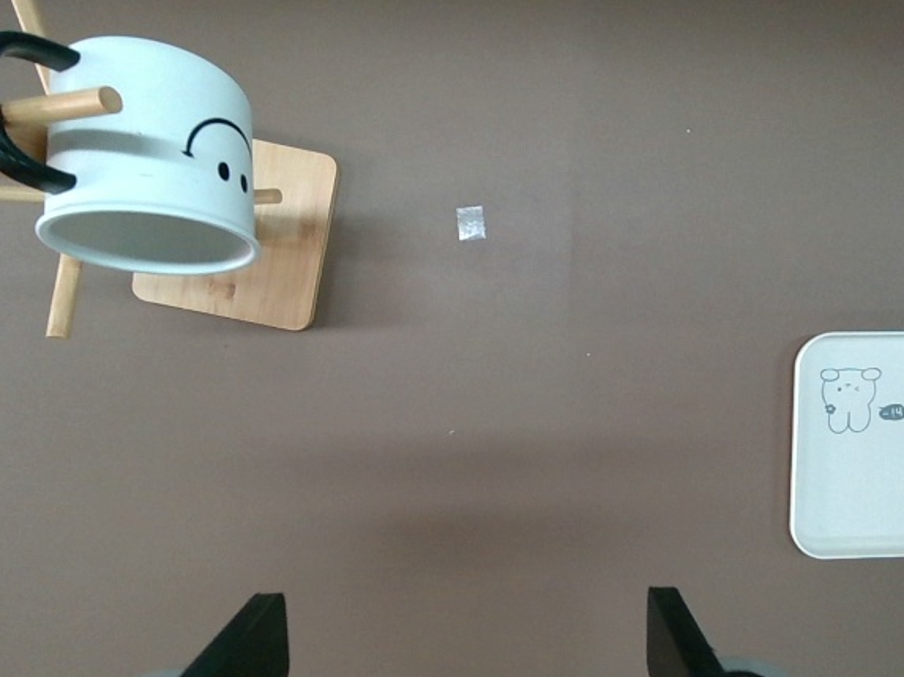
In top-left-origin pixel coordinates, is the y of the black handle minus the y of the cup positive or negative? Answer: negative
Turned upside down, would this picture show the cup on the gripper's left? Answer: no
A person stands in front of the camera, facing it. Which of their hands, left or right, is farther from the black handle? Answer: left
Which half of the frame is the worse place to drop a tool that must not touch the black handle, left or right? Answer: left
